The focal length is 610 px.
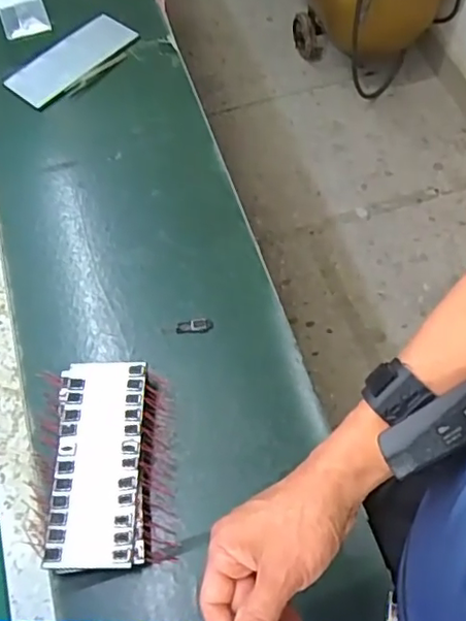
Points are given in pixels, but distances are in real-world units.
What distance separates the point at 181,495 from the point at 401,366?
11.72 inches

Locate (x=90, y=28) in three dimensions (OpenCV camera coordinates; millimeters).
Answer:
(-214, -423, 920)

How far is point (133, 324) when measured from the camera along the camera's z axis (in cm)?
69.3

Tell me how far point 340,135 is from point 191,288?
1.222 m

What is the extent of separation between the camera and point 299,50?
1907 mm

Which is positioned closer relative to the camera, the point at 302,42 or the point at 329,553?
the point at 329,553

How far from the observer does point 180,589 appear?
55.6cm

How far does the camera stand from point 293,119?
5.847ft

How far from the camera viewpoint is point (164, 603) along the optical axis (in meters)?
0.553

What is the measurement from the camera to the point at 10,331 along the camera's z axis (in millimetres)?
697

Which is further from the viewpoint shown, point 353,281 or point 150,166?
point 353,281

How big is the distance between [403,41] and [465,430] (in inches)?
67.54

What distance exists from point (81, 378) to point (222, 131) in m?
1.291

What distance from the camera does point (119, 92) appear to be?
0.860 meters

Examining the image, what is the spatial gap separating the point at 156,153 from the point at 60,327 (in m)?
0.272

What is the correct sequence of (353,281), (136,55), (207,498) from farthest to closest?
(353,281), (136,55), (207,498)

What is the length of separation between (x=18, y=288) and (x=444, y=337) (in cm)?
51.7

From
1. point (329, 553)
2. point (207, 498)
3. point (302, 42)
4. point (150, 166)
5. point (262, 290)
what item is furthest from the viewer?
point (302, 42)

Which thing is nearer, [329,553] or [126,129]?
[329,553]

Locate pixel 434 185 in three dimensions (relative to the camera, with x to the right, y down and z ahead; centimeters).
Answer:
(57.4, -35.6, 172.3)

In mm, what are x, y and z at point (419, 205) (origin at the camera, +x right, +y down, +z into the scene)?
(511, -287, 1660)

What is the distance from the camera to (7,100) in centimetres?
85.5

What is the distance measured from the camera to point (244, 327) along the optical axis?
680 millimetres
